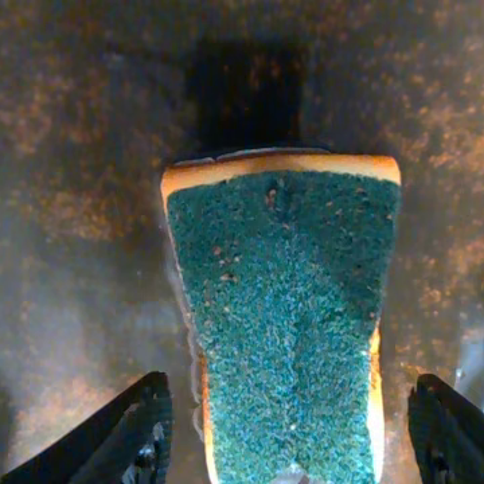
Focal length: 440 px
[INFO] fingertips to the sponge: left: 0.2 cm; up: 3.7 cm; forward: 1.4 cm
